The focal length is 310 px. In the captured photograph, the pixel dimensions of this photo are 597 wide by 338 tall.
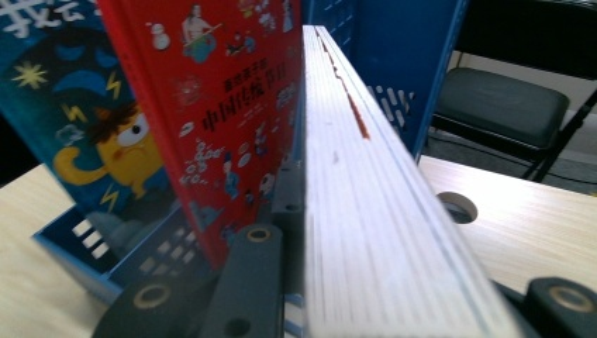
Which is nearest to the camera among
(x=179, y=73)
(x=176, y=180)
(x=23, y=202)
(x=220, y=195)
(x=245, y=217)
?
(x=179, y=73)

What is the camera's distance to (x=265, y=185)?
321mm

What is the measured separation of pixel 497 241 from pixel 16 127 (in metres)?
0.440

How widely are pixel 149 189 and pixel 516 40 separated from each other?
0.928 meters

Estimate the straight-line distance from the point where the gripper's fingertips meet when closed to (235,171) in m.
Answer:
0.169

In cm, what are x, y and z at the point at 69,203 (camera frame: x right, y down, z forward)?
(-29.0, 4.5, 38.6)

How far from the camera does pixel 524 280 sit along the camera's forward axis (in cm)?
29.1

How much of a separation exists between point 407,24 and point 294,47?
0.104 meters

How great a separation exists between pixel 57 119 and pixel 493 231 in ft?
1.394

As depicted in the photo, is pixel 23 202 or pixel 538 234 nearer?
pixel 538 234

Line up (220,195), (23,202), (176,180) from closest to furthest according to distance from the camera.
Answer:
(176,180)
(220,195)
(23,202)

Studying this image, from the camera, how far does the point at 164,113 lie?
18.8 centimetres

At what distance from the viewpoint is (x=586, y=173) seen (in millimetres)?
1341

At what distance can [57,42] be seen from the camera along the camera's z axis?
215 mm

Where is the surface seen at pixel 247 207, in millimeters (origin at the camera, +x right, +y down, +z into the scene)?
(-50, 39, 303)

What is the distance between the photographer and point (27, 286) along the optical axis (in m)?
0.300

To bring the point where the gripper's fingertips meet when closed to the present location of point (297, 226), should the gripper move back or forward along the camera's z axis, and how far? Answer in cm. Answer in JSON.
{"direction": "back", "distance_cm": 3.1}

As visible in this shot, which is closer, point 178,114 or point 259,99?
point 178,114

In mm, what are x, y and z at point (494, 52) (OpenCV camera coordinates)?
(538, -316, 829)

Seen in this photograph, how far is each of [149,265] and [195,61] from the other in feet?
0.539

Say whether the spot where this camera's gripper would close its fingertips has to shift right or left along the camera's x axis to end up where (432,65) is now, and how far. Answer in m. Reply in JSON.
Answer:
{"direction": "right", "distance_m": 0.108}

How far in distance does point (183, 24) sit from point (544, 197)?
17.00 inches

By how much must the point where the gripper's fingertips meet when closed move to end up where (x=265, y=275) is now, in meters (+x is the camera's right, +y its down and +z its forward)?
(-0.016, 0.015, -0.050)

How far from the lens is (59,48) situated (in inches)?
8.54

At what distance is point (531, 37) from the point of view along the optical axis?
76.4 cm

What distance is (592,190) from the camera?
1269 mm
